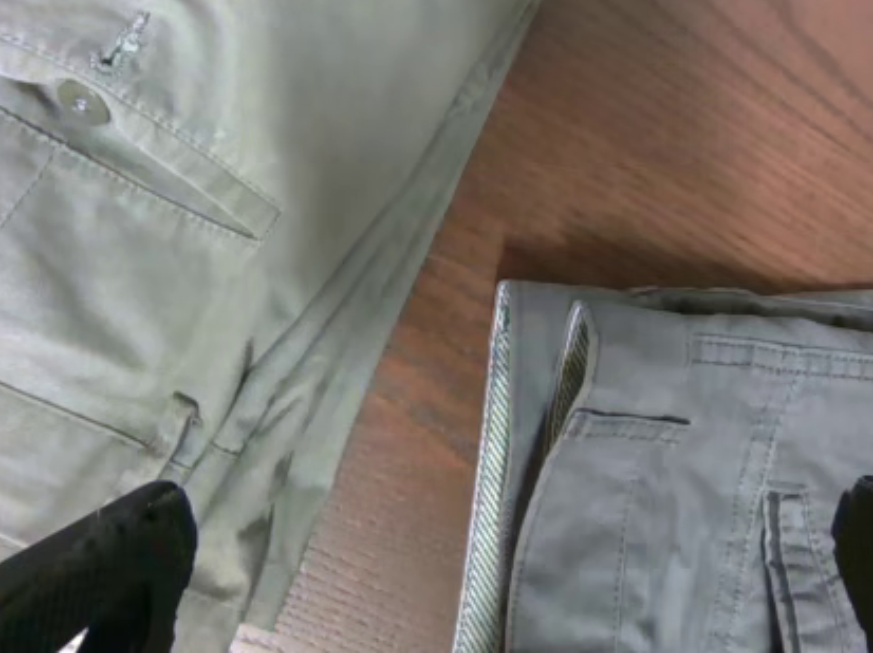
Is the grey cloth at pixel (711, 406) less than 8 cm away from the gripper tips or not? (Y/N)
N
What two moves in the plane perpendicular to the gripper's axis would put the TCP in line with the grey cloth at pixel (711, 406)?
right by 7.3 cm, then down by 8.6 cm
